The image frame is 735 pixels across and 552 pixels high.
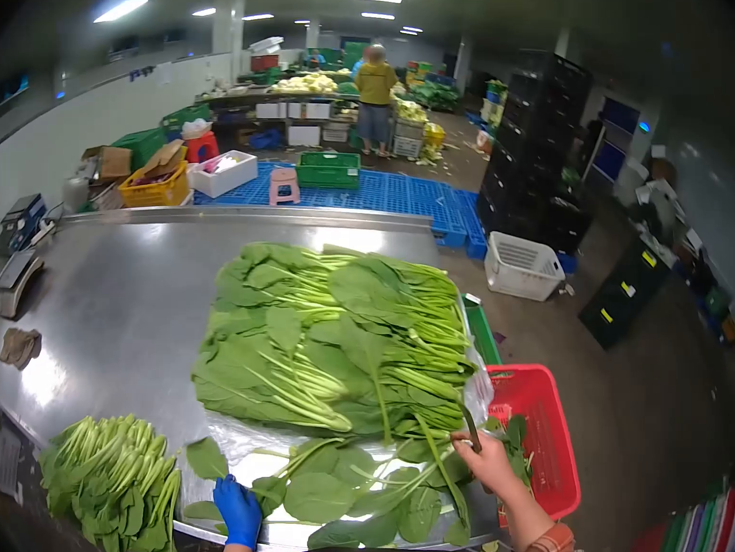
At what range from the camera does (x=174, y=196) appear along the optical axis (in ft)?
6.48

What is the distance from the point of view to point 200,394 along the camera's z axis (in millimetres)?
480

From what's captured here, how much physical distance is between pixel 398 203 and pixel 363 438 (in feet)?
7.55

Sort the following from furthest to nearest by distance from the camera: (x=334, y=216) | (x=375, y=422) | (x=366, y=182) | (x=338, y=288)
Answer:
(x=366, y=182) > (x=334, y=216) > (x=338, y=288) > (x=375, y=422)

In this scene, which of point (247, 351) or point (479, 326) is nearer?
point (247, 351)

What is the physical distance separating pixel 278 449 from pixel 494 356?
1178mm

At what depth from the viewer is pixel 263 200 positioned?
2395mm

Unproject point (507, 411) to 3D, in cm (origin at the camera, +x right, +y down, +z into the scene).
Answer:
(61.9, 60.0, 109.6)

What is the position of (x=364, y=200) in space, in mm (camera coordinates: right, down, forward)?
(-24, -657, 2503)

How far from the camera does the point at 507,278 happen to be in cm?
196.5

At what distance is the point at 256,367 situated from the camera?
1.631ft

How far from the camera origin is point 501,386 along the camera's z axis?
1.31m

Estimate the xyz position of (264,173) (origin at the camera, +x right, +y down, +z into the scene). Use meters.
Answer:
(-1.044, -1.035, 2.706)

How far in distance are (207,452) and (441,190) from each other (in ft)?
9.80

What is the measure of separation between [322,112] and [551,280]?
136.13 inches

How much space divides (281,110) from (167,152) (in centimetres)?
208.2

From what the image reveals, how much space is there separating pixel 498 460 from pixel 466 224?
2396mm

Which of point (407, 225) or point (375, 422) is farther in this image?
point (407, 225)

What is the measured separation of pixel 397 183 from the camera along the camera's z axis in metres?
2.90

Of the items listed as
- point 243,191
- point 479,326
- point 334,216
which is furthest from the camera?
point 243,191

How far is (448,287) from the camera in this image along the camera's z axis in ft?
2.24

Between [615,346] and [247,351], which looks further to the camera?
[615,346]

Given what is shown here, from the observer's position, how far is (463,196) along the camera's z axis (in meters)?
2.81
